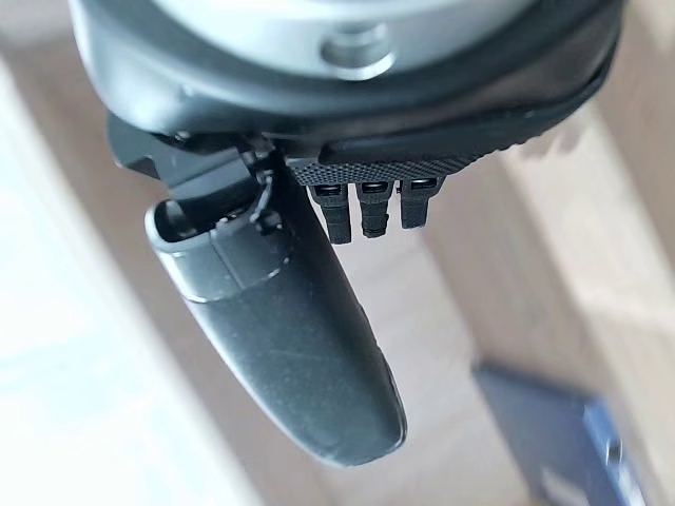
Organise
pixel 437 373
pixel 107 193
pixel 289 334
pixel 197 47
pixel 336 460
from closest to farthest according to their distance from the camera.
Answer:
1. pixel 197 47
2. pixel 289 334
3. pixel 336 460
4. pixel 107 193
5. pixel 437 373

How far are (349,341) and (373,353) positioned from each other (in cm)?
1.1

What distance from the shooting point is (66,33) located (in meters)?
0.17

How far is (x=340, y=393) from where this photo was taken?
7.6cm

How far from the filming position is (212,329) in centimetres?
6.6

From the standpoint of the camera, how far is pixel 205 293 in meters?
0.06

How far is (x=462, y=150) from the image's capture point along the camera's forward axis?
59mm

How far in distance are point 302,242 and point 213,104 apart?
1.06 inches

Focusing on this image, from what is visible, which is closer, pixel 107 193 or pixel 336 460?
pixel 336 460

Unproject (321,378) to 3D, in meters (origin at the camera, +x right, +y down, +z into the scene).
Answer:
(-0.003, 0.026, 0.073)

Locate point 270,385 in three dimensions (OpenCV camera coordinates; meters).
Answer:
(-0.015, 0.028, 0.073)

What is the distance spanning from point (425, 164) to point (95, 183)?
249 mm

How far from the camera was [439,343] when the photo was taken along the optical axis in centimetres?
47.7

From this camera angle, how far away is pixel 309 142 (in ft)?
0.18

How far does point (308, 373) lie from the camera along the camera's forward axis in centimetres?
7.2

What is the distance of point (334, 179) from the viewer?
0.08 m

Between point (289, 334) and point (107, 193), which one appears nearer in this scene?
point (289, 334)

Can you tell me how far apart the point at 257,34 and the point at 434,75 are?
0.077 feet

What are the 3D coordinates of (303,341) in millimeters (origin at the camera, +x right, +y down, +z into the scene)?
(-7, 16, 67)

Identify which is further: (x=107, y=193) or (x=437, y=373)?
(x=437, y=373)

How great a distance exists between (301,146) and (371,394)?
6.0 cm

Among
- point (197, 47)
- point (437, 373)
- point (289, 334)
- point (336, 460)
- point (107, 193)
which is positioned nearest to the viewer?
point (197, 47)
